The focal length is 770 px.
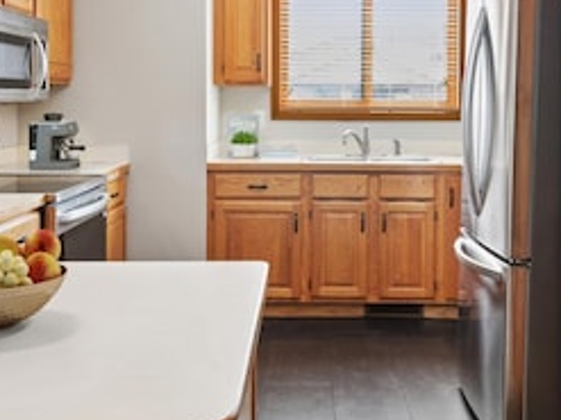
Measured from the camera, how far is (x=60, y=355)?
1217 mm

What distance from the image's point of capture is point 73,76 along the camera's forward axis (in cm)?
444

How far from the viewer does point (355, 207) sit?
4.45 m

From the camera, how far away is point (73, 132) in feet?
13.4

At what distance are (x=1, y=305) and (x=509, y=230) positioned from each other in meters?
1.89

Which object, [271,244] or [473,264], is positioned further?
[271,244]

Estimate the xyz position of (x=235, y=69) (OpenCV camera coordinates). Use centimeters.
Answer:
(-28, -89, 478)

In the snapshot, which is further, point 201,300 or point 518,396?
point 518,396

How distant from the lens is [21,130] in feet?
14.7

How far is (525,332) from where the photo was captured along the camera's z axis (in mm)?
2730

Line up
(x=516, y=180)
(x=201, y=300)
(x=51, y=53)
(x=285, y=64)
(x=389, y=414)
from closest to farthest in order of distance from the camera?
(x=201, y=300) → (x=516, y=180) → (x=389, y=414) → (x=51, y=53) → (x=285, y=64)

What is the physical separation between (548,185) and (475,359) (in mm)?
818

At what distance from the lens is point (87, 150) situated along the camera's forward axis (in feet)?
14.7

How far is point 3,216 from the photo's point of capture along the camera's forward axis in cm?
266

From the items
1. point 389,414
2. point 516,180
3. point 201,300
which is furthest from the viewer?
point 389,414

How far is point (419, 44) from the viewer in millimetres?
4896

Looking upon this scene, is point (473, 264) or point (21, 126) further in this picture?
point (21, 126)

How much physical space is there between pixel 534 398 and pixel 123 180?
2.57 metres

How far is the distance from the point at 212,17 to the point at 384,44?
1139mm

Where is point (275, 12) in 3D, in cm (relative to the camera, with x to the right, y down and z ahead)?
(-3, -129, 488)

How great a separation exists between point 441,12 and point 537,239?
2.59 metres

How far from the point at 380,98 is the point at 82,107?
1.87m

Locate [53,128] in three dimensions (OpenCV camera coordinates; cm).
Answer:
(-117, -43, 400)
